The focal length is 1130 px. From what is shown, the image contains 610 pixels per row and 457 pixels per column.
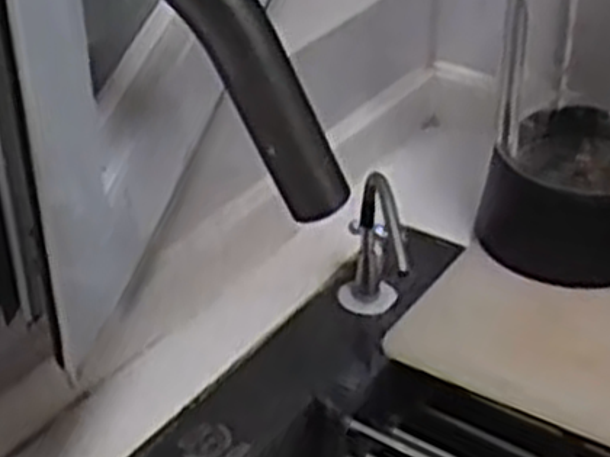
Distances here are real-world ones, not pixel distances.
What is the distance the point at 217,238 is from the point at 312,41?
26.9 centimetres

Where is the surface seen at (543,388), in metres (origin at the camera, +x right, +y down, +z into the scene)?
(0.160, 0.108, 0.759)

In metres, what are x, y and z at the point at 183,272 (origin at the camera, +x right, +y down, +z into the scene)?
(-0.090, 0.032, 0.828)

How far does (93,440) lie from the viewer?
2.414ft

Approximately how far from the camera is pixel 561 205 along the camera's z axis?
2.767 feet

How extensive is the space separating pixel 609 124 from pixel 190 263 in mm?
340

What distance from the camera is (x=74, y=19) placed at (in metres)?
0.471

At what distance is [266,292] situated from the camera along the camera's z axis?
88.0cm

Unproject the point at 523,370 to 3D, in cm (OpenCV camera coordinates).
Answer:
(14.9, 9.8, 77.2)

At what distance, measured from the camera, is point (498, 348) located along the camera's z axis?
79.0cm

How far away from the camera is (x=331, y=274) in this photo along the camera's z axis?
89.0 cm

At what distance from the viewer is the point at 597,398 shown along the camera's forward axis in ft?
2.467

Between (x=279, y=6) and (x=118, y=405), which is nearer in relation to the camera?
(x=118, y=405)

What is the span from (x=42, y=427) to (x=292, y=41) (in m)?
0.455

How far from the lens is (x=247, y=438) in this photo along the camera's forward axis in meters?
0.733

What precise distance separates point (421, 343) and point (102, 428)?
23.1 cm

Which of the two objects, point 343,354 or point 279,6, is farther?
point 279,6

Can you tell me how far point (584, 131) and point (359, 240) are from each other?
0.194 m

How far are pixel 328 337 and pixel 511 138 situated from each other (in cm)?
20.0

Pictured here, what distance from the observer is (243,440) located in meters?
0.734
